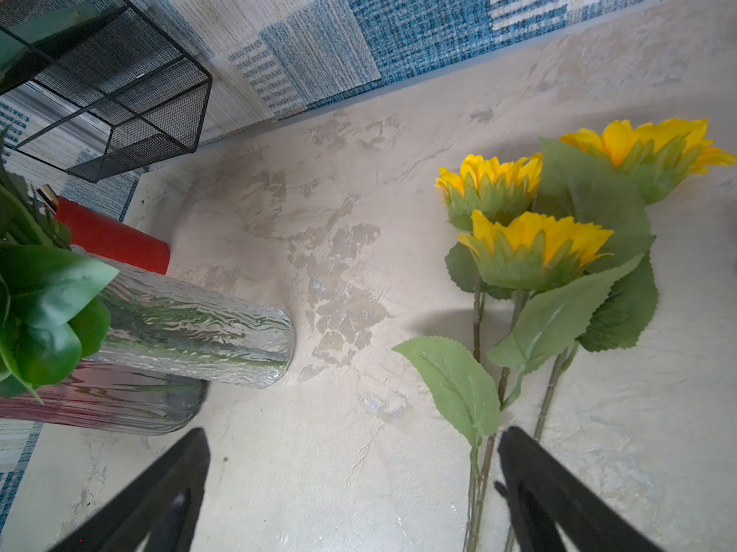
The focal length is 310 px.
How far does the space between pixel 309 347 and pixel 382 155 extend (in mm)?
223

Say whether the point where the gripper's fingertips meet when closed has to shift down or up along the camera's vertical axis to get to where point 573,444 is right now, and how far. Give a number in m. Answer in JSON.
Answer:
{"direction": "down", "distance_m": 0.055}

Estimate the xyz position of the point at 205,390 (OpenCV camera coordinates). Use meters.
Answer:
(-0.206, 0.134, 0.382)

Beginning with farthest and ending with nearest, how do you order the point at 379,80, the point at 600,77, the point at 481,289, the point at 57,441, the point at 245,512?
1. the point at 57,441
2. the point at 379,80
3. the point at 245,512
4. the point at 600,77
5. the point at 481,289

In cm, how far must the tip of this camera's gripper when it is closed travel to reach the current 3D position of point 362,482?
20.5

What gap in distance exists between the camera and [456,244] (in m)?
0.275

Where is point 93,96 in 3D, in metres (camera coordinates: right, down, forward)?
(-0.490, -0.298, 0.526)

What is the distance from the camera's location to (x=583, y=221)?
214 mm

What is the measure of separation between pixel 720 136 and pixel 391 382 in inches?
11.69

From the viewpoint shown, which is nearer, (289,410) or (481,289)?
(481,289)

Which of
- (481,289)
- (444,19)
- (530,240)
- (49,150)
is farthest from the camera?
(49,150)

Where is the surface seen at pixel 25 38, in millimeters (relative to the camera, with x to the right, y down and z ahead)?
(-370, -238, 313)

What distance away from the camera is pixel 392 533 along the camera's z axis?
245 mm

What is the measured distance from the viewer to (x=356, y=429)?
283 mm

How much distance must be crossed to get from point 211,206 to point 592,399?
542 millimetres

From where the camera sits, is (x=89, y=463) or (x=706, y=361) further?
(x=89, y=463)

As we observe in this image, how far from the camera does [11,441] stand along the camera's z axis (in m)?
0.556

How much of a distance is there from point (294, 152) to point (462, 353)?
14.25 inches

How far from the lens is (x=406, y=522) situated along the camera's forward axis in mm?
243

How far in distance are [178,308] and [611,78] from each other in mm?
407

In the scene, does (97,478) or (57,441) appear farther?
(57,441)

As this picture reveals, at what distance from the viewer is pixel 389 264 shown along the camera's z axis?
0.319 metres

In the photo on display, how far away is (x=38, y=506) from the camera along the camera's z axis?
473 mm

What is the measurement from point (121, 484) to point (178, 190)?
453mm

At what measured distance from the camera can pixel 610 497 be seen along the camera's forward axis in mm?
199

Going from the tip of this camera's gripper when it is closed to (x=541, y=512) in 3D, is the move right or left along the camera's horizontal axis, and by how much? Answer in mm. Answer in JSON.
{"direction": "right", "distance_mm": 49}

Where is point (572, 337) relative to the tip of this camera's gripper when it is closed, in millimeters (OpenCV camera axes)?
(136, -13, 113)
